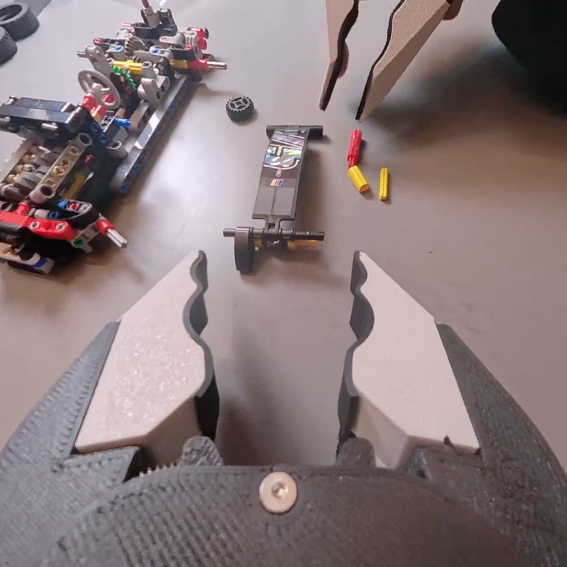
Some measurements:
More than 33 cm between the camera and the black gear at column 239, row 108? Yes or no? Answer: no
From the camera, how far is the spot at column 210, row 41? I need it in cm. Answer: 28.0
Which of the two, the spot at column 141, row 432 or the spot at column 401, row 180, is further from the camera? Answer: spot at column 401, row 180
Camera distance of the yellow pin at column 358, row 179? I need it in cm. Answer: 19.3
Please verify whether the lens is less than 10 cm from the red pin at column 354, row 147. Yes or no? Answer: no
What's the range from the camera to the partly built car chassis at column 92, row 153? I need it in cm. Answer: 19.6
